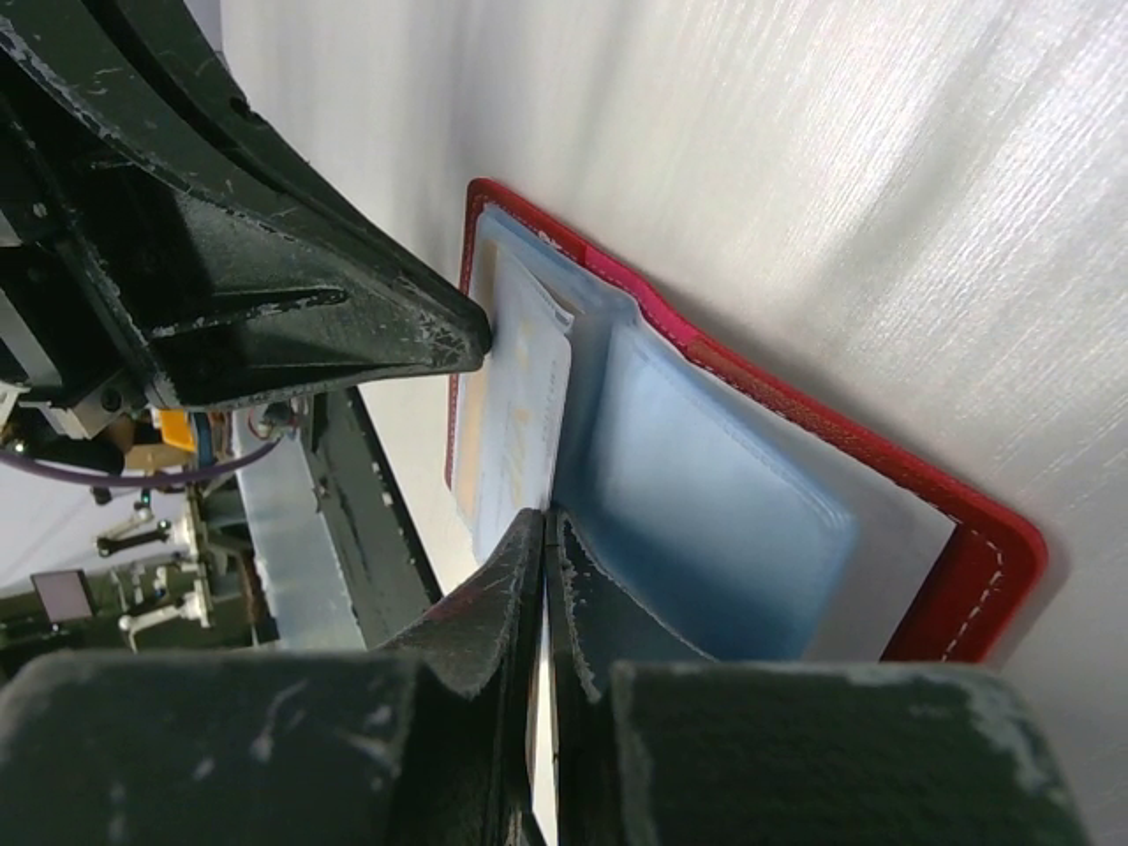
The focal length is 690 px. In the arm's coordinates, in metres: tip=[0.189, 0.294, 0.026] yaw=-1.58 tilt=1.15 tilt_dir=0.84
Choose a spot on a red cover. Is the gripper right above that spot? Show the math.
Red cover: at (989, 568)
Spot straight below the gripper: (611, 509)
Error right in the image ≈ 0.082 m
Error up in the image ≈ 0.019 m (measured in the arm's xy plane; from this camera angle, the point appears below the landing spot)
Image right, in the arm's axes = (cos(yaw), sin(yaw)) = (cos(-1.58), sin(-1.58)) = (-0.009, -1.000)
Image up, in the arm's axes = (-sin(yaw), cos(yaw)) = (1.000, -0.009)
Move = error right * image right + error up * image up = 0.082 * (-0.009, -1.000) + 0.019 * (1.000, -0.009) = (0.018, -0.082) m
Goal = tip + move = (0.189, 0.294) + (0.018, -0.082) = (0.207, 0.212) m
Length of the move = sqrt(0.018^2 + (-0.082)^2) = 0.084 m
Lined up (within 0.02 m)? 0.084 >= 0.02, so no
